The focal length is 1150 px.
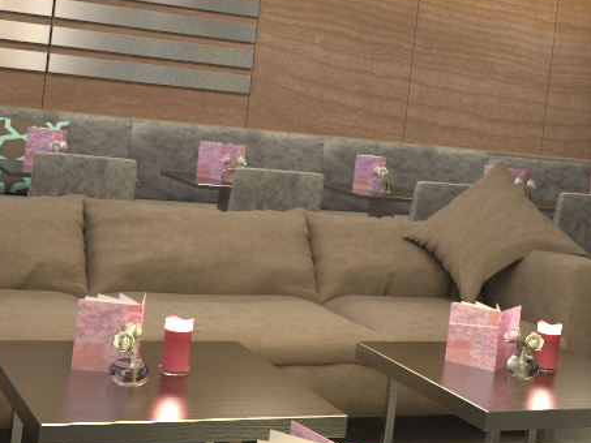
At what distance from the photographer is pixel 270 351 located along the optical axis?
3.39 meters

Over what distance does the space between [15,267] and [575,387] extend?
167 centimetres

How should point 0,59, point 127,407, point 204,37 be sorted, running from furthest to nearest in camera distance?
point 204,37 > point 0,59 > point 127,407

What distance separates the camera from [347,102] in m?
6.34

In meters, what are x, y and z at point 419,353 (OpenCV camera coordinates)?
(0.34, 0.36, 3.21)

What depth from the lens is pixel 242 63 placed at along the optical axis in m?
6.03

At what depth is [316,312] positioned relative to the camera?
12.1 feet

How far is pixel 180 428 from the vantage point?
7.82 ft

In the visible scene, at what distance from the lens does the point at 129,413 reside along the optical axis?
239 cm

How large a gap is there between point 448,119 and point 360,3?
876mm

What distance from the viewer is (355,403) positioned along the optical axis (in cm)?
354

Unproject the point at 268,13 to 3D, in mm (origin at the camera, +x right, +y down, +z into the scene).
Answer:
(-146, -1104, 6063)

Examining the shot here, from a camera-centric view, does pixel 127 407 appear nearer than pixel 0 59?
Yes

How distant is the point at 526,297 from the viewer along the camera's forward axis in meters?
4.02

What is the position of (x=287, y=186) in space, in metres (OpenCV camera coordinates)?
(-0.03, -0.14, 4.62)

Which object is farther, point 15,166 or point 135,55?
point 135,55

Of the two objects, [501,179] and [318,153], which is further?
[318,153]

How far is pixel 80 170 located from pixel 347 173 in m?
2.20

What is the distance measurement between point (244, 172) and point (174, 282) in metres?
0.92

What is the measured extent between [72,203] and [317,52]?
2754 mm

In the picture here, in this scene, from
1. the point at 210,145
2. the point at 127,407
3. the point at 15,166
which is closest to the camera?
the point at 127,407

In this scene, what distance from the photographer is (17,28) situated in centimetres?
554

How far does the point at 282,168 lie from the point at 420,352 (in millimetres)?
2915
